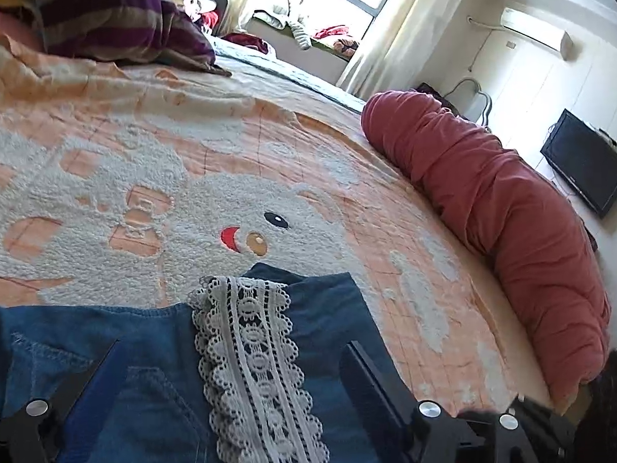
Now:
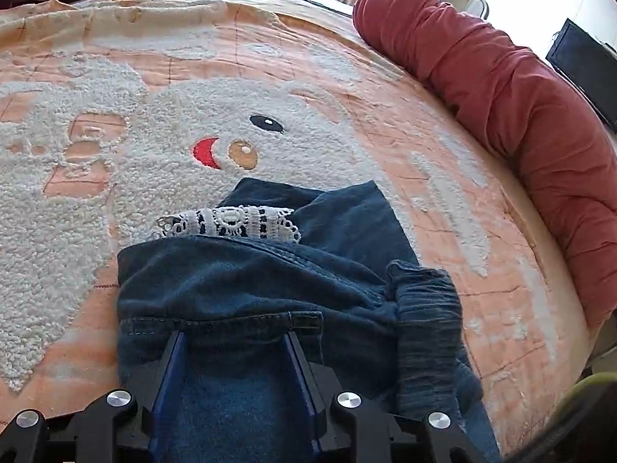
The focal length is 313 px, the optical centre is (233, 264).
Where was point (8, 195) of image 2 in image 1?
[79, 238]
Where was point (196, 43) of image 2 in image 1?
[227, 137]
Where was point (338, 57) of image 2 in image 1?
[342, 160]
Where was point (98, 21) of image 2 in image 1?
[149, 98]
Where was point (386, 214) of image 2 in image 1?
[354, 296]
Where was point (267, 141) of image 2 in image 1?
[275, 235]
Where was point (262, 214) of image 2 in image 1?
[266, 285]
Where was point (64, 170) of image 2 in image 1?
[124, 230]
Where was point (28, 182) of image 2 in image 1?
[96, 232]
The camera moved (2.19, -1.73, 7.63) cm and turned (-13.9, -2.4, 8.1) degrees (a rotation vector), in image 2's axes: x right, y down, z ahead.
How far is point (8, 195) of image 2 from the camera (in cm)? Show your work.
Same point in image 1: (79, 238)
Lens distortion: too large to triangulate
Estimated depth ≈ 16.7 cm
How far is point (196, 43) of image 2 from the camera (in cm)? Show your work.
Same point in image 1: (227, 137)
Lens distortion: too large to triangulate
Estimated depth ≈ 34.7 cm
